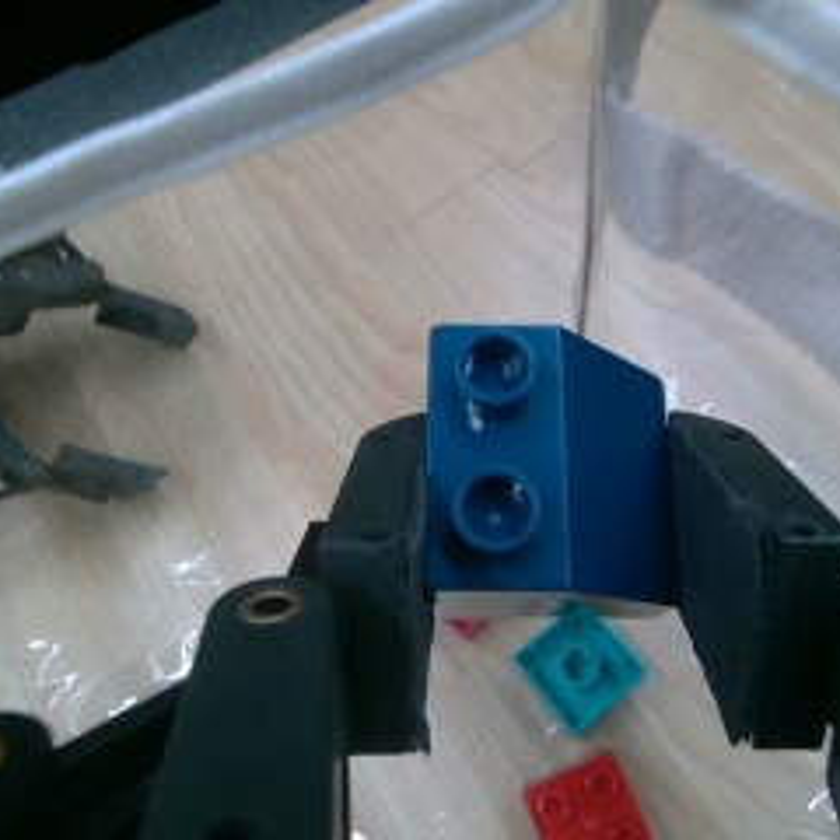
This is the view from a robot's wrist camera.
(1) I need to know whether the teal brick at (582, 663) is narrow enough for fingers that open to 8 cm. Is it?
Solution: Yep
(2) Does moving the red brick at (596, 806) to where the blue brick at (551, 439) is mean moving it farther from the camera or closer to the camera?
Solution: closer
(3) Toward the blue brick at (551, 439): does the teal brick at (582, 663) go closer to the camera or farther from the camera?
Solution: closer
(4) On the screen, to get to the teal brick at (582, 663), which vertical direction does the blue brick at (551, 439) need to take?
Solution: down
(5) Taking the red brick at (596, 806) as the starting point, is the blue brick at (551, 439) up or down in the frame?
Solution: up
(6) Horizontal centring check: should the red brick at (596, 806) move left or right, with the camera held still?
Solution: left
